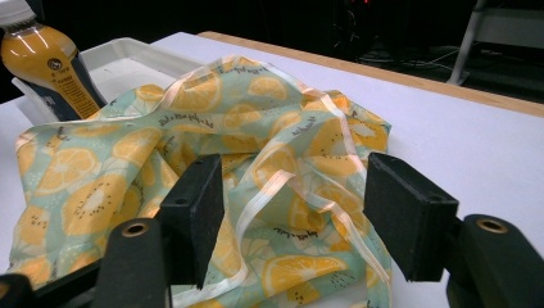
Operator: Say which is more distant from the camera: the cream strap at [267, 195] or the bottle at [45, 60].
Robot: bottle
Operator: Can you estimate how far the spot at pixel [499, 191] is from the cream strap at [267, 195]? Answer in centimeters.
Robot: 21.3
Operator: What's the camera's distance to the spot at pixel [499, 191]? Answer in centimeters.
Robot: 23.4
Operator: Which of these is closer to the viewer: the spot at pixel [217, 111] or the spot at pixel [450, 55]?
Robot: spot at pixel [217, 111]
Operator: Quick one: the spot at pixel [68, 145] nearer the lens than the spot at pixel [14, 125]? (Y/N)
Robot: Y
